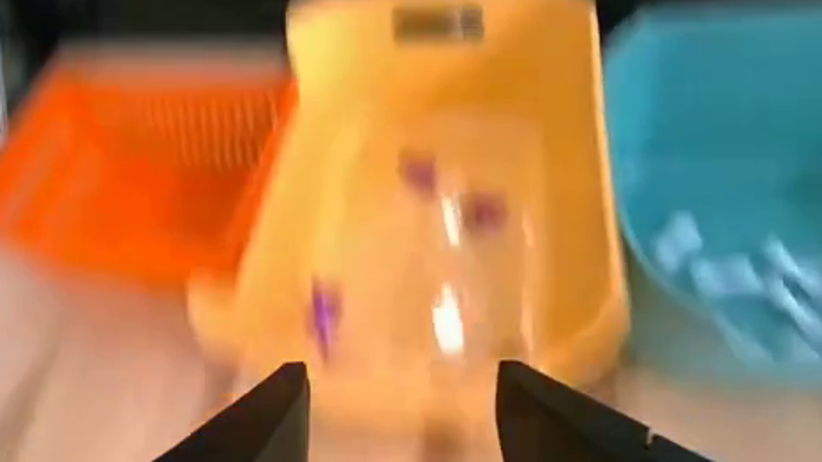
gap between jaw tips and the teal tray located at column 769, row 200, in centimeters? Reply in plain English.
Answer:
Close to 25.0 cm.
